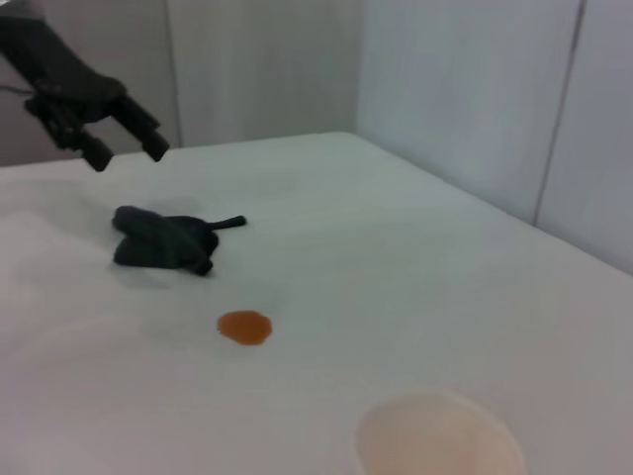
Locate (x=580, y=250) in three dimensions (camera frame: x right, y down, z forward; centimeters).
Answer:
(25.8, 1.2, 60.6)

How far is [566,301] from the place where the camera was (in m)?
0.518

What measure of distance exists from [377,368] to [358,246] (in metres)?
0.186

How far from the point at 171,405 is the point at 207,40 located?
1394mm

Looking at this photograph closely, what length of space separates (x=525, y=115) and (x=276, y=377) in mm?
415

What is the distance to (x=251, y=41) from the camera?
4.604ft

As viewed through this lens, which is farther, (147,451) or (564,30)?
(564,30)

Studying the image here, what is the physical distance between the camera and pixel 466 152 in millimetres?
738

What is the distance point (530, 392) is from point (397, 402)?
9.3cm

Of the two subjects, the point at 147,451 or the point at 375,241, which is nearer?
the point at 147,451

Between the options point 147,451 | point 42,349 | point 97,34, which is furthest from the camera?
point 97,34

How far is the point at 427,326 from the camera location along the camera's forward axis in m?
0.471

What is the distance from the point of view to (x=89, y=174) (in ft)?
2.367

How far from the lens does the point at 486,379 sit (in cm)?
41.7

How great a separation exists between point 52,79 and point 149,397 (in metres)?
0.271

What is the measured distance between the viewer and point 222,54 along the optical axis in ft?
5.093

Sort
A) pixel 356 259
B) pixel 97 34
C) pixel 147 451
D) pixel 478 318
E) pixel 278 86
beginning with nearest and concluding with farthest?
pixel 147 451 → pixel 478 318 → pixel 356 259 → pixel 278 86 → pixel 97 34

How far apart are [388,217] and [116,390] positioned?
14.01 inches

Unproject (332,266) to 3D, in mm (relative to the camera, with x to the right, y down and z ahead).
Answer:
(9, 25, 548)

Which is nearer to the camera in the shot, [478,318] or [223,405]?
[223,405]

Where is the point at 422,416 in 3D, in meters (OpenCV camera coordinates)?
(0.063, 0.112, 0.381)

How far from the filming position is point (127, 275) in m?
0.519

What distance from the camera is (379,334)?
45.6 cm
